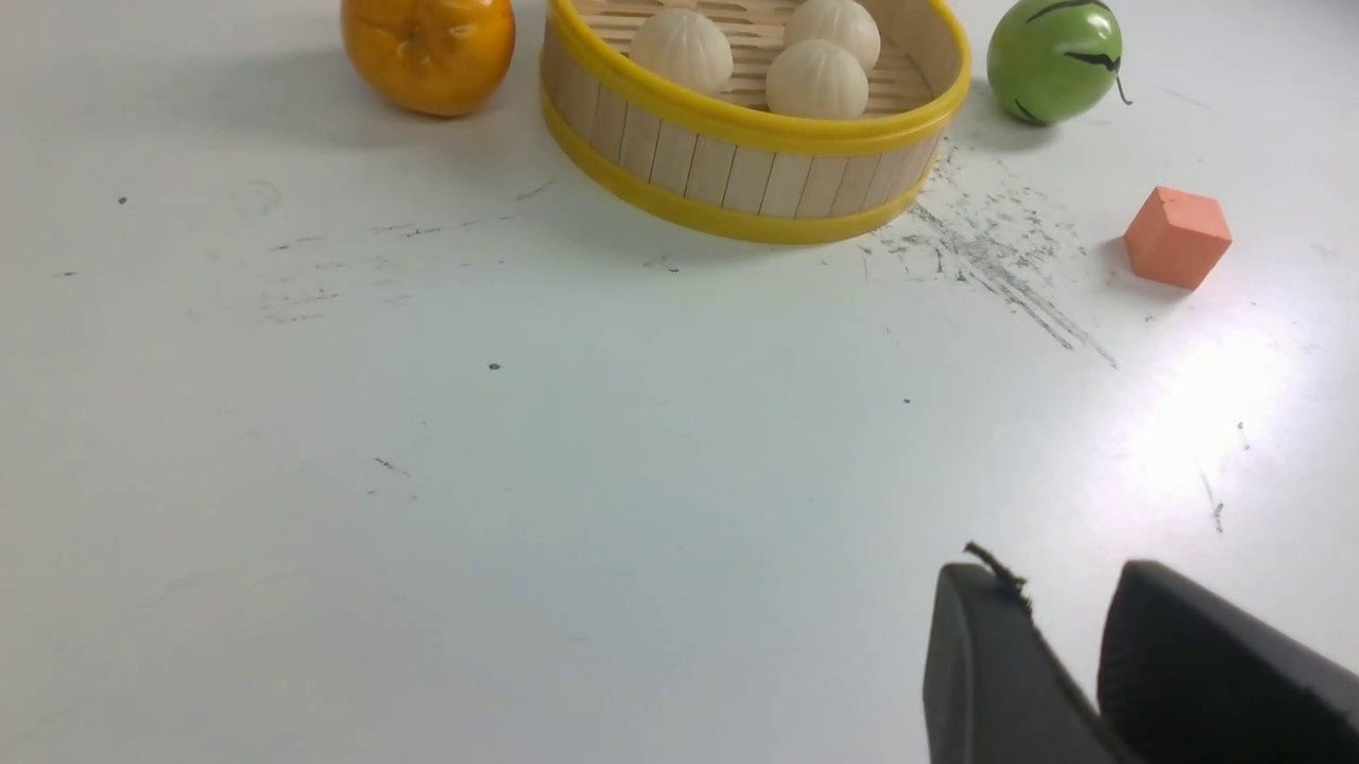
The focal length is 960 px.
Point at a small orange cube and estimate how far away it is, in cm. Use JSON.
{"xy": [1176, 237], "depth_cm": 49.1}
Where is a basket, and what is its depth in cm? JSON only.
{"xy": [747, 173], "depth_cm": 44.5}
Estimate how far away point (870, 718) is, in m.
0.318
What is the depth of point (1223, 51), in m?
0.721
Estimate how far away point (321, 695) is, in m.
0.290
